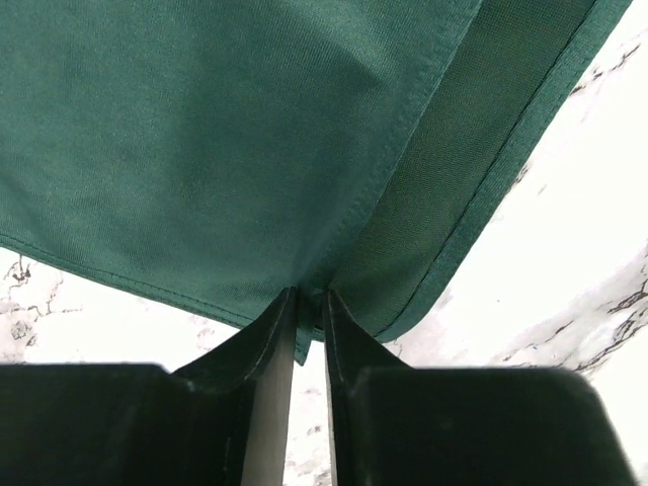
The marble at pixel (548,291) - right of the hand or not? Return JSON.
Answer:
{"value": true}
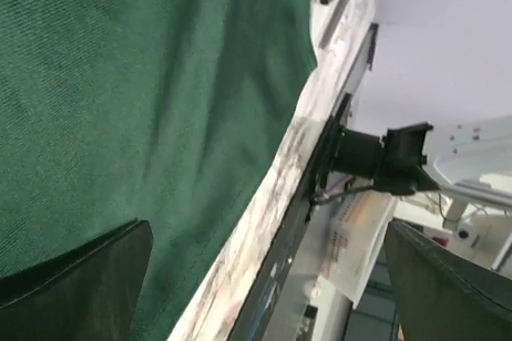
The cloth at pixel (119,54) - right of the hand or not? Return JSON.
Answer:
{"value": false}
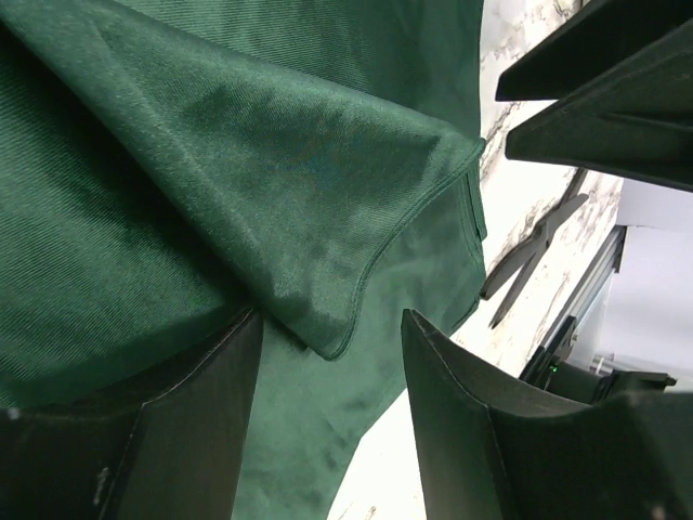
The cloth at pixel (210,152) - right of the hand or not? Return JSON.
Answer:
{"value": false}
